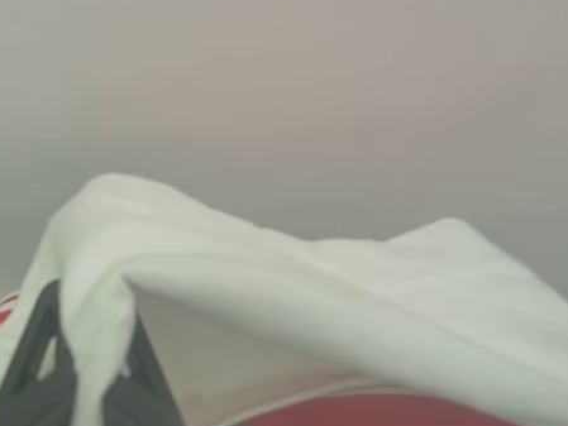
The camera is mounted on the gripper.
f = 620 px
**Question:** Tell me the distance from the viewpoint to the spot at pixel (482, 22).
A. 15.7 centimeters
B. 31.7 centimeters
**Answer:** B

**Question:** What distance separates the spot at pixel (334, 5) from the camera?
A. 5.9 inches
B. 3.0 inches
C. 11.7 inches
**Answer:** C

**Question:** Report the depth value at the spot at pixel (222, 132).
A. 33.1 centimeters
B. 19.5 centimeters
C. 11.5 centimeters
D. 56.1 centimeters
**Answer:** A

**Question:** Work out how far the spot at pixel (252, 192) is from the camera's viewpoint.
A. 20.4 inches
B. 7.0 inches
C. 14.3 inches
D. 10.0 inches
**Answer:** C

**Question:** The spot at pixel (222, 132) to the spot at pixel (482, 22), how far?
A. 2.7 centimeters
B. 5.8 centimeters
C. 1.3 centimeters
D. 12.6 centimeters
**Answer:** D

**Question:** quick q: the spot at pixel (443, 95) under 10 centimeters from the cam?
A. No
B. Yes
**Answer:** A

